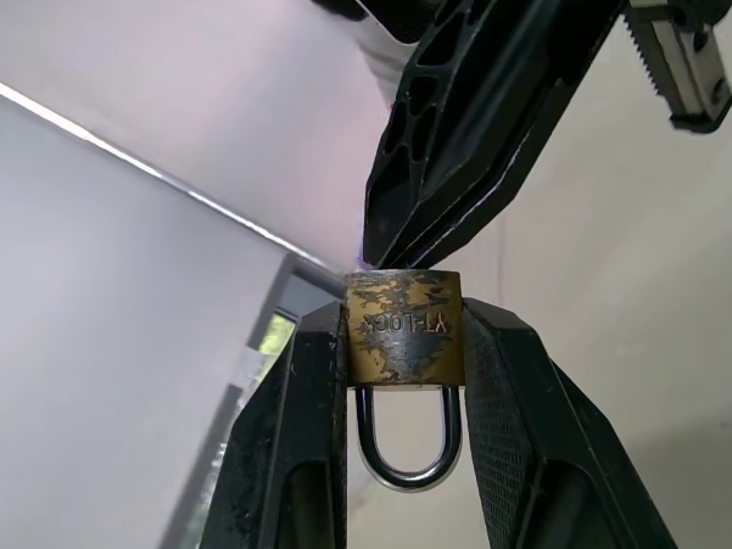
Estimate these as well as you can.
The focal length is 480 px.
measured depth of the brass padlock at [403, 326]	9.5 cm
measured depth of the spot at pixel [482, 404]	8.0 cm
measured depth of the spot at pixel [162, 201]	100.9 cm
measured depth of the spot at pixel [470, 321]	9.0 cm
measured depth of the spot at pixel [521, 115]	9.4 cm
